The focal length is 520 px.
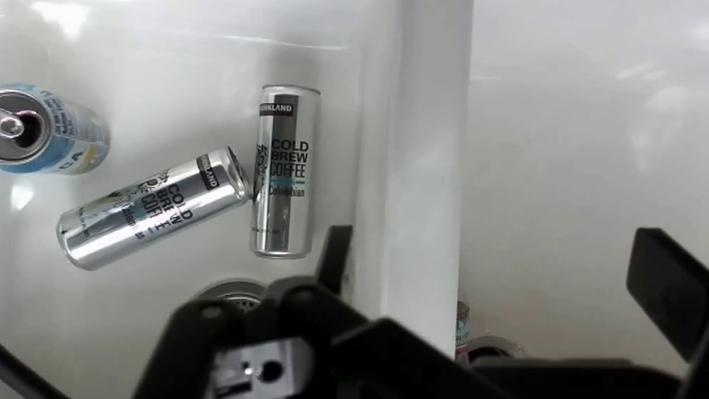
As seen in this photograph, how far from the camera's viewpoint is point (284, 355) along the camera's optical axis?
11.5 centimetres

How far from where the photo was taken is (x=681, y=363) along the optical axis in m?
0.597

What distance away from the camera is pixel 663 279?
0.136m

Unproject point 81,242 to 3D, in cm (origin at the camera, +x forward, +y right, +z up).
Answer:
(45.8, -23.0, -3.6)

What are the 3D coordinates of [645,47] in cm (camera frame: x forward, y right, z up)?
(49.6, 29.2, 15.3)

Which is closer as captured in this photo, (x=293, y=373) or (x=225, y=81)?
(x=293, y=373)

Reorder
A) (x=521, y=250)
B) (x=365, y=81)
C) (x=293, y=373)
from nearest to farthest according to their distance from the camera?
(x=293, y=373), (x=365, y=81), (x=521, y=250)

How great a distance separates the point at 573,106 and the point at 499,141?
100mm

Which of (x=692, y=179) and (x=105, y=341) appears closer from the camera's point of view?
(x=105, y=341)

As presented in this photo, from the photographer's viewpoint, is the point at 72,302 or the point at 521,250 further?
the point at 521,250

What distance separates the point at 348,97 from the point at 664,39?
0.313 metres

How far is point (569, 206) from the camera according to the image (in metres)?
0.591

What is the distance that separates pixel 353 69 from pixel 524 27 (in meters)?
0.174

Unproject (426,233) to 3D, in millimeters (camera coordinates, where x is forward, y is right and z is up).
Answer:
(340, 48, -22)

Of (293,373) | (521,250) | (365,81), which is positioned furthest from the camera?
(521,250)

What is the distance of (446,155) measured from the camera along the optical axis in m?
0.343

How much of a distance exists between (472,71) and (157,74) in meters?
0.333

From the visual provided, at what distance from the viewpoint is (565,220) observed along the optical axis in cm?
59.1

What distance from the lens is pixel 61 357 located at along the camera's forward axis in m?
0.512

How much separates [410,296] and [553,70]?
37.1 centimetres

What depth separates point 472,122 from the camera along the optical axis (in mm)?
583

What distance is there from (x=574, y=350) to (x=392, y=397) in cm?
58.6

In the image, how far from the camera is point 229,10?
0.492 metres
